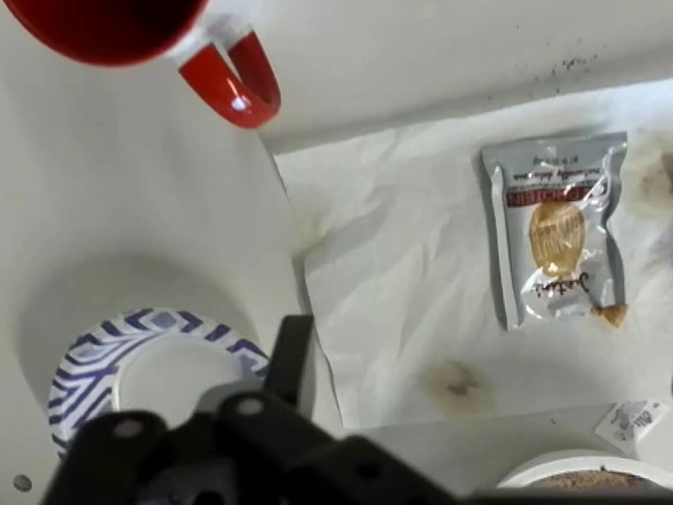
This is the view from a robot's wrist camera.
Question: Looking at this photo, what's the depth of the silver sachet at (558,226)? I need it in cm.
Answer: The camera is 34.9 cm from the silver sachet at (558,226).

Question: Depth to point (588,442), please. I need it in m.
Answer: It's about 0.389 m away.

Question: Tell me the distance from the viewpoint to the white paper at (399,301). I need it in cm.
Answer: The depth is 37.7 cm.

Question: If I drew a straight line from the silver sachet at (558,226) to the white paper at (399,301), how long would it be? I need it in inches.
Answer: Looks like 3.7 in.

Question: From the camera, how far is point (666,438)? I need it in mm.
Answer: I'd say 382 mm.

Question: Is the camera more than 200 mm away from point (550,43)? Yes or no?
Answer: yes

